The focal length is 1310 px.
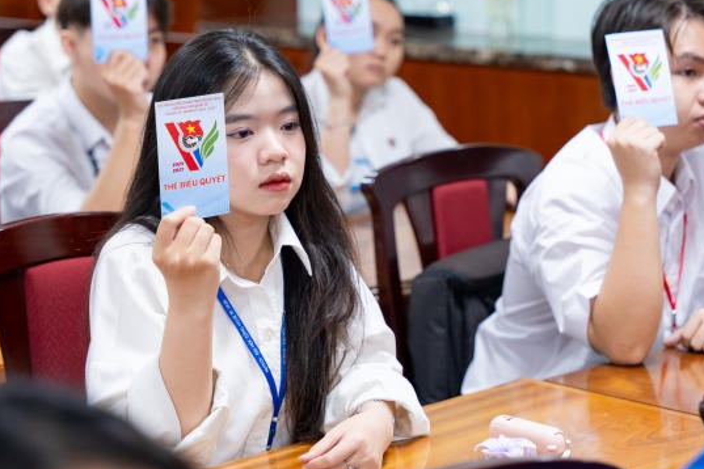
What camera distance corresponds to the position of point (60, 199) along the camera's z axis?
3116 millimetres

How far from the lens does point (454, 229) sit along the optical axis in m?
2.88

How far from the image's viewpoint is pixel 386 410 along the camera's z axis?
1848 mm

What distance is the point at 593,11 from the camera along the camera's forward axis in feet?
16.6

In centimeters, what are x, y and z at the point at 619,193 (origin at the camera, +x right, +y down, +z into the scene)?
(49, -8, 241)

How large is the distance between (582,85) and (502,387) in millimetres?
2706

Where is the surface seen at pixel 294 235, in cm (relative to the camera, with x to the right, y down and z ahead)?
(-9, 0, 201)

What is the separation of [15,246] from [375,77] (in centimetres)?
207

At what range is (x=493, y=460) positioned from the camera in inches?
44.2

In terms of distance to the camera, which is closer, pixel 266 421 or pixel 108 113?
pixel 266 421

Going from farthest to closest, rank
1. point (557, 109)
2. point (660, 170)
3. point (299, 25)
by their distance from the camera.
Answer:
point (299, 25) > point (557, 109) > point (660, 170)

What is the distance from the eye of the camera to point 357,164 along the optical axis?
13.1 ft

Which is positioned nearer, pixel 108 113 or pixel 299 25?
pixel 108 113

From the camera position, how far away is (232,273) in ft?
6.44

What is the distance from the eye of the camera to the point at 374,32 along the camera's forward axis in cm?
401

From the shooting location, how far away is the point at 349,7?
3535 mm

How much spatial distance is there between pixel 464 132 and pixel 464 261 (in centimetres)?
240

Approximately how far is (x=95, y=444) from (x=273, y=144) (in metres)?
1.36

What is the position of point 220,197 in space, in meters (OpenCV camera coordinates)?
(-0.18, -0.05, 1.79)

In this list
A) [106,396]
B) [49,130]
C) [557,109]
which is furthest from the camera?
[557,109]

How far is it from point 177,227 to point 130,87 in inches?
54.9

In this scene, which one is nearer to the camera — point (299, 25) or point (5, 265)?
point (5, 265)

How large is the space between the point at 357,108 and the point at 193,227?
2470mm
